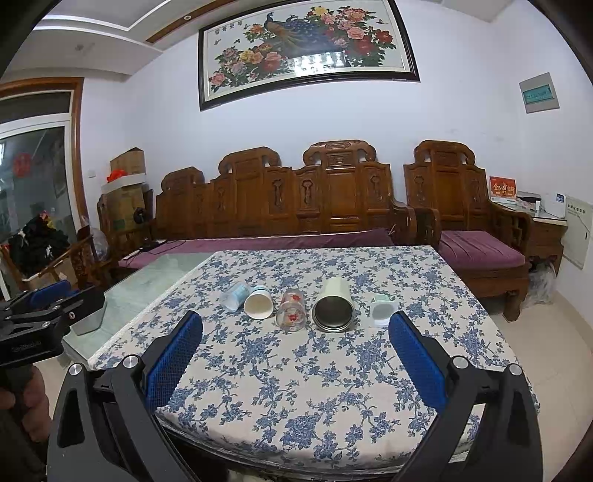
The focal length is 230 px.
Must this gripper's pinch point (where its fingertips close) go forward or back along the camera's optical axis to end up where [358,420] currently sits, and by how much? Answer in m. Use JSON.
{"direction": "forward", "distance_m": 0.131}

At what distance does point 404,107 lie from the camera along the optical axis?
1.287 m

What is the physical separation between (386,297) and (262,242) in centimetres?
114.2

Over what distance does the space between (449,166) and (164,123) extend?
2.551 meters

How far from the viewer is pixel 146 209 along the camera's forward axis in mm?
2027

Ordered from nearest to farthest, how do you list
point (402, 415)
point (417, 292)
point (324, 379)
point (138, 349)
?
1. point (402, 415)
2. point (324, 379)
3. point (138, 349)
4. point (417, 292)

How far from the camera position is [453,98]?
114.1 cm

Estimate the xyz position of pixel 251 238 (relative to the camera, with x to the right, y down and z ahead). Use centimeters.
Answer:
(-32.6, -7.9, 165.4)

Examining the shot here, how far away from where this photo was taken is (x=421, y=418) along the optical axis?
23.4 centimetres

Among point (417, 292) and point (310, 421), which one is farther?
point (417, 292)

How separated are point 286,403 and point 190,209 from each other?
190.5 centimetres

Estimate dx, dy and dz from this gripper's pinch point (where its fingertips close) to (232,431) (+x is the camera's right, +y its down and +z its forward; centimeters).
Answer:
(-9.6, 24.1, 12.7)

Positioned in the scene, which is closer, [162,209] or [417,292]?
[417,292]

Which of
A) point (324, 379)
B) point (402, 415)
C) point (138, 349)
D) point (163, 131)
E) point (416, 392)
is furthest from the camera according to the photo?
point (163, 131)

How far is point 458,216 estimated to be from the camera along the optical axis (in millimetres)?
1327

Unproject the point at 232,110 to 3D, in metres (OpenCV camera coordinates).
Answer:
(-0.516, -1.149, 1.581)

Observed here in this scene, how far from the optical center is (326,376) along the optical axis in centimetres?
35.7

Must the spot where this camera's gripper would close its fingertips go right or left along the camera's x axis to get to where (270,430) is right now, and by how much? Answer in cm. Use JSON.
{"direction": "left", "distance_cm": 3.8}

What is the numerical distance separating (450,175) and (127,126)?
3275mm

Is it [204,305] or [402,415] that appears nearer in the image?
[402,415]

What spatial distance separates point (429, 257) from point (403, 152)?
39.90 inches

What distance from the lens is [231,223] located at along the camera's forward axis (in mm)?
1773

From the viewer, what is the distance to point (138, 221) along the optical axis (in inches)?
68.37

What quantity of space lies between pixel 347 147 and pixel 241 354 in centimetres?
148.8

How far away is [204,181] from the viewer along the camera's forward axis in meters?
1.833

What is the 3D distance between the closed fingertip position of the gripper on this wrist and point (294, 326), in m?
0.402

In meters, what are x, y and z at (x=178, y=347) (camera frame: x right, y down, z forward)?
(-0.052, 0.043, 0.085)
